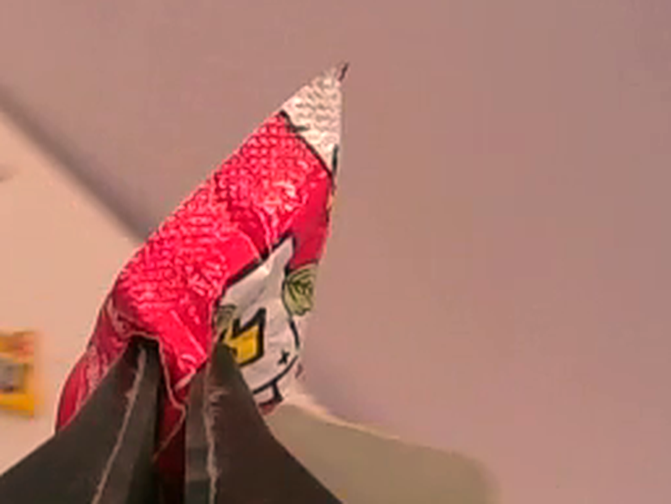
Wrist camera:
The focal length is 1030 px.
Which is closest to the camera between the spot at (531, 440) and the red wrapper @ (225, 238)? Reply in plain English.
The red wrapper @ (225, 238) is the nearer one.
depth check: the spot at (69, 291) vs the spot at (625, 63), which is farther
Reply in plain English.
I think the spot at (69, 291).
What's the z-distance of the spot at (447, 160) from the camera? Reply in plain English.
That's 0.611 metres.
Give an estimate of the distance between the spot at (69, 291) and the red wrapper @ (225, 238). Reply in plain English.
Around 0.666 metres, point to point.
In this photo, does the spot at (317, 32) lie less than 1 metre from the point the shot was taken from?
Yes.
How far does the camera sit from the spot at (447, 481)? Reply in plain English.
0.460 metres, roughly.
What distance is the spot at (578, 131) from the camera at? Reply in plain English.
About 0.550 metres.
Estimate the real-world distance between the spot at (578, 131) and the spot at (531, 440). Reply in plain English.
Close to 0.219 metres.
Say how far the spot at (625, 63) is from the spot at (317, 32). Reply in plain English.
roughly 0.193 metres
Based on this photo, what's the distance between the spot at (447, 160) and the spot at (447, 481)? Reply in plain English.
About 0.217 metres, straight-line.
